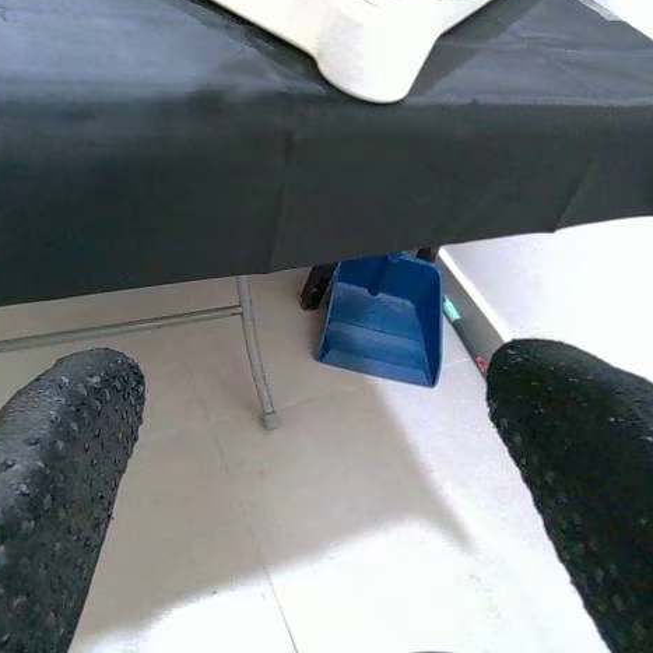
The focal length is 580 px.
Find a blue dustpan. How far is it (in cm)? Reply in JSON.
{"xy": [378, 325], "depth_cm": 105.5}
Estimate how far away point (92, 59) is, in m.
0.27
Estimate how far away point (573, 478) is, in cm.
7.7
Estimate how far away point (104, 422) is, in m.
0.08
